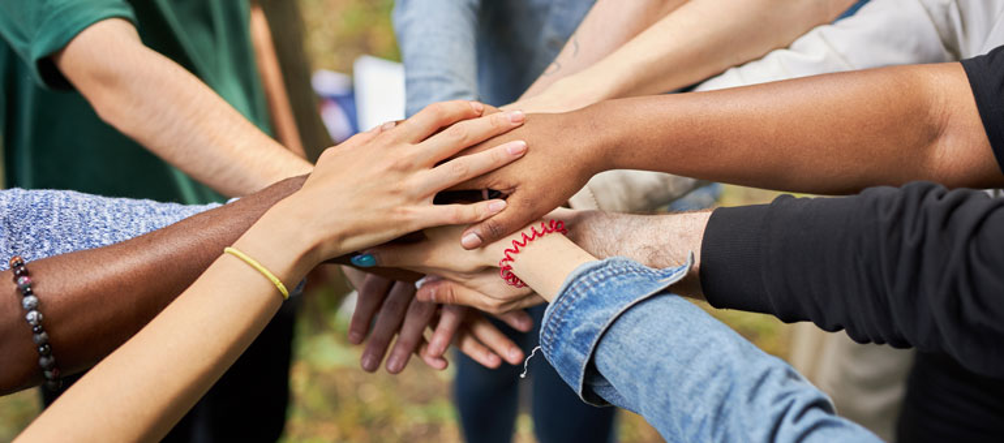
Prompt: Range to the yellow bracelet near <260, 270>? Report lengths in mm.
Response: 632 mm

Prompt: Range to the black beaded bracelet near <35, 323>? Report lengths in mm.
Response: 610 mm

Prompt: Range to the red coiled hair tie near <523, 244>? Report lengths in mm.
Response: 718 mm

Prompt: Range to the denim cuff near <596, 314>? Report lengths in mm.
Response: 601 mm

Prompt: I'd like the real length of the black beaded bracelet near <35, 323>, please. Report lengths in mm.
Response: 88 mm

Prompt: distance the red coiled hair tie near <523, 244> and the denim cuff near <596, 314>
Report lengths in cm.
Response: 13.1 cm

